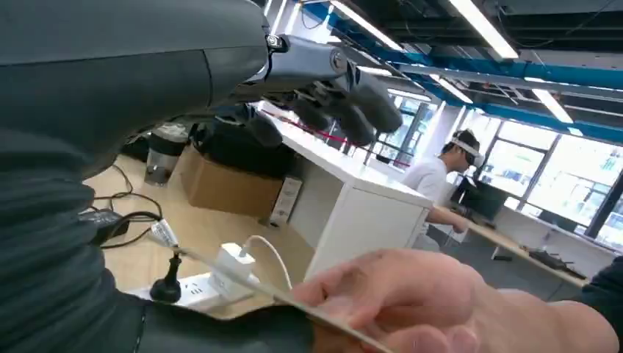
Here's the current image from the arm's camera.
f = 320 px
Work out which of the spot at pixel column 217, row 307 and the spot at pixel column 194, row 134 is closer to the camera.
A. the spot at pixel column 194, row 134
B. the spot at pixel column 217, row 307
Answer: B. the spot at pixel column 217, row 307
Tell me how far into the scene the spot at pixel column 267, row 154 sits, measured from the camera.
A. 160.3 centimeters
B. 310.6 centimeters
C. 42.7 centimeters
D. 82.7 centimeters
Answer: D. 82.7 centimeters
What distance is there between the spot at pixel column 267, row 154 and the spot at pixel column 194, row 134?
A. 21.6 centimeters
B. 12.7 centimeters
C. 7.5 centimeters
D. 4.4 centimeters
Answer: A. 21.6 centimeters
